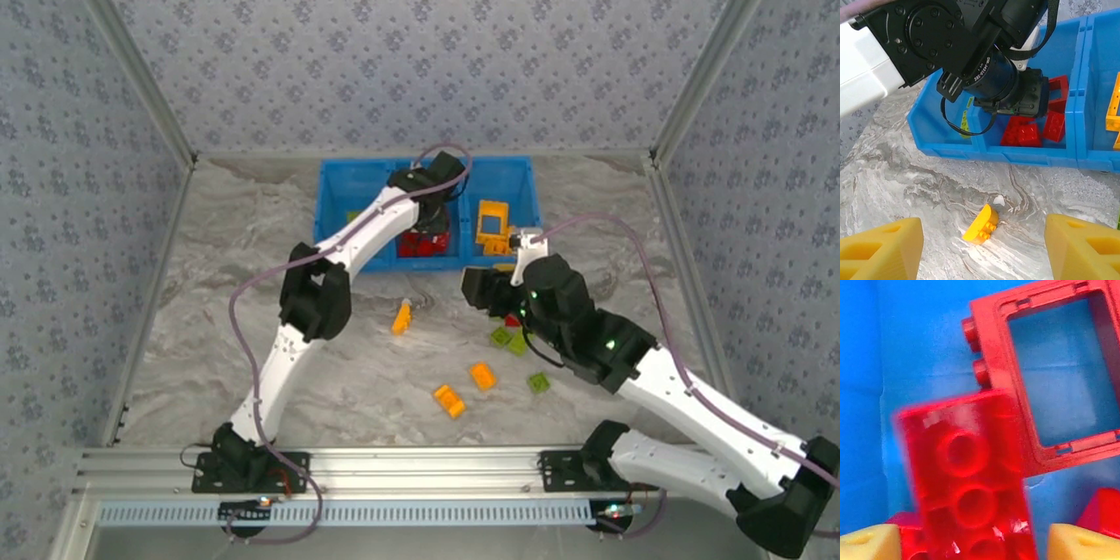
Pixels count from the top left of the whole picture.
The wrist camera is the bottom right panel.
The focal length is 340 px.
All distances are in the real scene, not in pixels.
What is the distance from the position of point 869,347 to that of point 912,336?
2.0 centimetres

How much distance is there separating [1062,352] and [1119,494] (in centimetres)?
6.0

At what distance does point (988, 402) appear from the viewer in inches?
3.76

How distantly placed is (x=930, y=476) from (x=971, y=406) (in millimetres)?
23

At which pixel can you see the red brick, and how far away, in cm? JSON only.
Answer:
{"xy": [967, 502], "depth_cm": 9.6}

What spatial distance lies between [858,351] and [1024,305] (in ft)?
0.217

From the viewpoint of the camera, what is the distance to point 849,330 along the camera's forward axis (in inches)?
4.91

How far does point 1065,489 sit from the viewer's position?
0.467ft

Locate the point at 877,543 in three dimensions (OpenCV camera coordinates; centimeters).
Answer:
(-2.3, 2.8, 7.6)

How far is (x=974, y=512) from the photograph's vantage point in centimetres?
9.6

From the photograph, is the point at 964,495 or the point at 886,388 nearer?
the point at 964,495

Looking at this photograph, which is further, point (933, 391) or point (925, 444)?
point (933, 391)

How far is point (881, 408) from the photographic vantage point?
14.8cm

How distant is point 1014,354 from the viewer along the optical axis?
0.116m

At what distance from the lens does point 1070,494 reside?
0.142 metres

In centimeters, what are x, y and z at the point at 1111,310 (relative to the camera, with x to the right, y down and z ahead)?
(4.4, -3.7, 11.4)

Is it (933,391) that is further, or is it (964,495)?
(933,391)

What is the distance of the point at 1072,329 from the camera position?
0.141 metres
